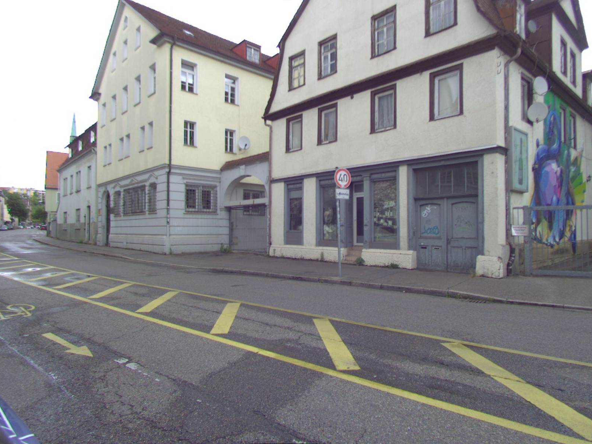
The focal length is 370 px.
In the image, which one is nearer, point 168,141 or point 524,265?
point 524,265

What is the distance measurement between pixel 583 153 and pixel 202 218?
18785 millimetres

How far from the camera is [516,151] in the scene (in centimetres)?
1112

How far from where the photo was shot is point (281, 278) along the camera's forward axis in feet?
37.7

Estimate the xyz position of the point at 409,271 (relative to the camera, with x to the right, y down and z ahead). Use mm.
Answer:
(3654, 1549, 11947)

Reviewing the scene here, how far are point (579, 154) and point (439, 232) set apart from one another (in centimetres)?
967

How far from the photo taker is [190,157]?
19637 mm

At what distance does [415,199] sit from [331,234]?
394 centimetres

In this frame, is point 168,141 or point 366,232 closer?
point 366,232

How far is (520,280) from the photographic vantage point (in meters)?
10.1

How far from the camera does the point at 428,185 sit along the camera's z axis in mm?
12341

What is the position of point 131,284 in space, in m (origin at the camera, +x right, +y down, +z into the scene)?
(-4.27, 1.58, 9.50)

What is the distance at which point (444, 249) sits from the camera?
39.1ft

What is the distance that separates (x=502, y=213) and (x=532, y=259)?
155 centimetres

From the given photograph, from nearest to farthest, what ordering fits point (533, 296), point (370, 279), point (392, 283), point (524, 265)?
1. point (533, 296)
2. point (392, 283)
3. point (370, 279)
4. point (524, 265)

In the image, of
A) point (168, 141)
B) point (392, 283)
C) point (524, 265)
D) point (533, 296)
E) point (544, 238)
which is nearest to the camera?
point (533, 296)

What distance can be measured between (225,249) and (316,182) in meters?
7.48

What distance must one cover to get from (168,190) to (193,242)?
296 cm

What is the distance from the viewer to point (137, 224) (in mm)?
21456

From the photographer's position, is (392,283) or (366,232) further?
(366,232)

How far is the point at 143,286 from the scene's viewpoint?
9.36m

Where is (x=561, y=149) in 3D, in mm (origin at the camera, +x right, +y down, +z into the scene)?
(10509, -2778, 14804)

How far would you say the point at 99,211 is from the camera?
26699mm
